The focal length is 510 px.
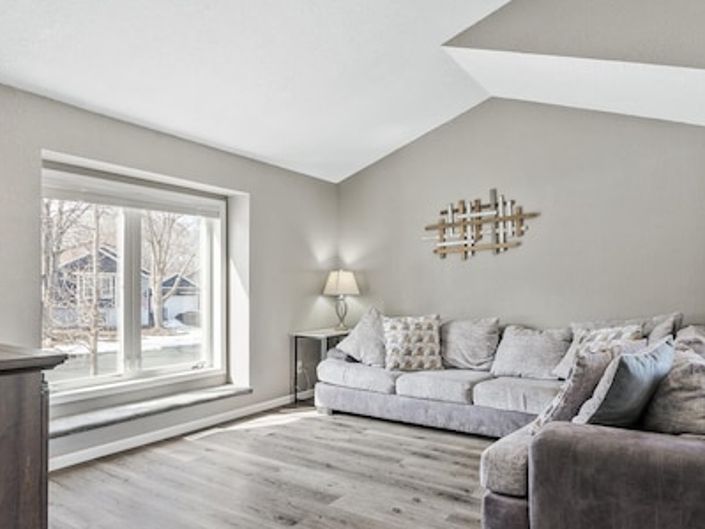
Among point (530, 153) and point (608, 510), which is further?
point (530, 153)

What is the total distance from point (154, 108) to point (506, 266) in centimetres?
316

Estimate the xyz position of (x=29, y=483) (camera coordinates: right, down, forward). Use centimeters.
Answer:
(-78, 53, 123)

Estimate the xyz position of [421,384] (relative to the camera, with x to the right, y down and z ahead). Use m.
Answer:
(0.58, 1.01, 4.14)

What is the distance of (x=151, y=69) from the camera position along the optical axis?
10.8 ft

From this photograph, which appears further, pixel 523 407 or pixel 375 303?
pixel 375 303

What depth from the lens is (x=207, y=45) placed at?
10.4ft

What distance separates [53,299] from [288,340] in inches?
84.4

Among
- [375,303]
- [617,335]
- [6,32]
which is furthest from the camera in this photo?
[375,303]

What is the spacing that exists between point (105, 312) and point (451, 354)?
115 inches

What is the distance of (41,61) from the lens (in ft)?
9.88

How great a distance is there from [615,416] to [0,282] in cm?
341

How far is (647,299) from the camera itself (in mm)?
3906

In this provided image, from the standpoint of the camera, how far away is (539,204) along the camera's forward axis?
4.47m

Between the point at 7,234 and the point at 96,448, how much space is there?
152 cm

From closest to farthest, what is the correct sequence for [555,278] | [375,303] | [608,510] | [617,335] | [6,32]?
[608,510], [6,32], [617,335], [555,278], [375,303]

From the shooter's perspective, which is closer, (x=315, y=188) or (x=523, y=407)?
(x=523, y=407)

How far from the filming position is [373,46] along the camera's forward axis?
357 cm

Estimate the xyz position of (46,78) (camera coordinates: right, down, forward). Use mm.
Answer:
(-1817, -1095, 3170)

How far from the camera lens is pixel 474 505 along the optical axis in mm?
2645

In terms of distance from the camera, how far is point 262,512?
8.56 ft

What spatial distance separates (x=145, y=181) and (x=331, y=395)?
7.92 feet

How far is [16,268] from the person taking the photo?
3199 mm
